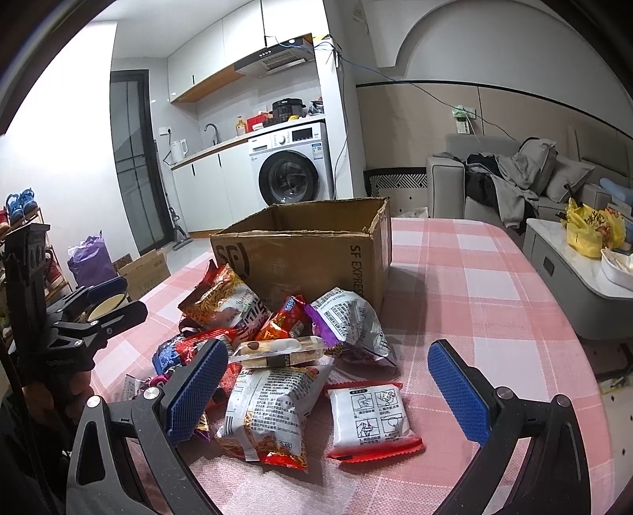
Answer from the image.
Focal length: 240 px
distance from camera to the noodle bag at (269, 412)?

152 millimeters.

Report the depth value at the cardboard box at (309, 253).

268 millimeters.

Checking: how far is the pink checked tabletop at (495, 285) from my camera right now?

330 millimeters.

how far apart the flat red-edged packet at (370, 416) and the cardboard box at (309, 253)

177 millimeters.

The point at (361, 289) is further than the point at (400, 459) by how much?

119 millimeters.

I'm trying to tell which is farther from the camera, the flat red-edged packet at (370, 416) or the point at (462, 197).

The point at (462, 197).

